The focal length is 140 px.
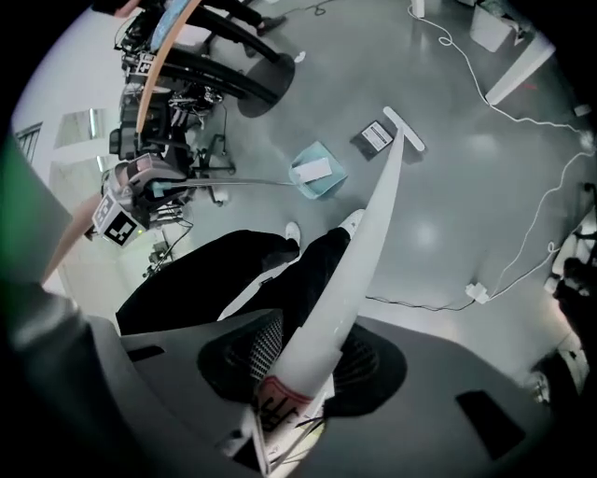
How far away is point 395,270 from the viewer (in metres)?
0.689

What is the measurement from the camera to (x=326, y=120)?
0.647 m

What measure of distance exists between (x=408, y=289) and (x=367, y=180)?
655 mm

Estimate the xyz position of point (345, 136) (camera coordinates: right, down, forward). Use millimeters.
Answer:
(241, -542, 632)

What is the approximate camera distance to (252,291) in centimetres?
150.9

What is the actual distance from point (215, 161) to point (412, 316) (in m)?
2.110

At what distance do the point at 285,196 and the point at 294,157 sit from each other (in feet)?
0.854

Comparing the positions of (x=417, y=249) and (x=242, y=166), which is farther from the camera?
(x=242, y=166)

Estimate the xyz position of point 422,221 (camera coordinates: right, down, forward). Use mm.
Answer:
(601, -85, 565)

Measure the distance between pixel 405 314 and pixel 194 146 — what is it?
273.2cm

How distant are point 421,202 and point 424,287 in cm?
47.0

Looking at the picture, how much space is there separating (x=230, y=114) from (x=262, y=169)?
72.8 centimetres

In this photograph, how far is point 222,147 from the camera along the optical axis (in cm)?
112.4

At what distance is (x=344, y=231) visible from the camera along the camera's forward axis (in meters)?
0.696

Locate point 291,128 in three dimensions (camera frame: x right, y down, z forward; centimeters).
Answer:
(-5.5, -70.3, 75.9)

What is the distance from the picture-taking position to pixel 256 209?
109.5 centimetres

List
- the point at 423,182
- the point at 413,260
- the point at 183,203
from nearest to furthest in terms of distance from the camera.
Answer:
the point at 423,182
the point at 413,260
the point at 183,203

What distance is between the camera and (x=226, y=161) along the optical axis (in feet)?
3.742

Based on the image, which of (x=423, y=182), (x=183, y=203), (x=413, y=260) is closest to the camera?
(x=423, y=182)

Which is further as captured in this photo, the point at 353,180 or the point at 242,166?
the point at 242,166

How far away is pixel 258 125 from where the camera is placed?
0.866m

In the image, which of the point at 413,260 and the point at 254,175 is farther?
the point at 254,175

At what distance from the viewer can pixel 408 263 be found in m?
0.647
